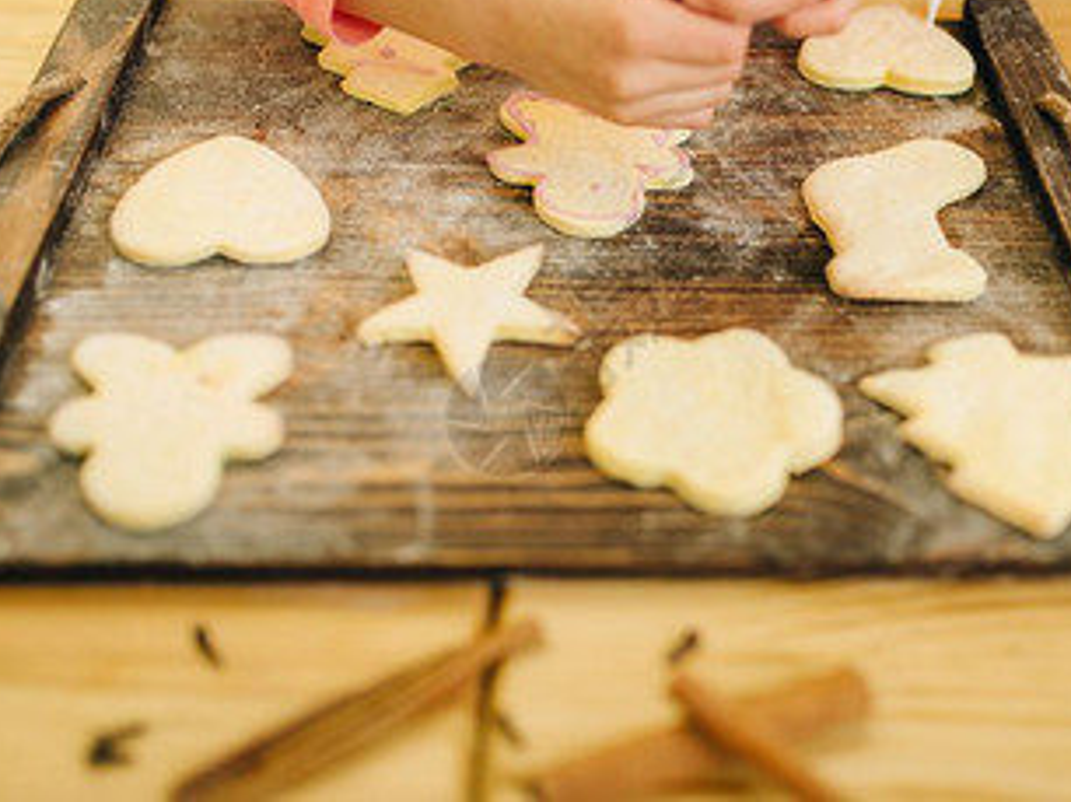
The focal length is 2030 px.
For the log: distance between the heart shaped cookie at [222, 208] and the star shaped cookie at [470, 313]? Use millimeters.
108 millimetres
From pixel [40, 222], how far is pixel [981, 502]? Use millimeters.
349 millimetres
i need the depth for the heart shaped cookie at [222, 208]
Use millimeters.
745 millimetres
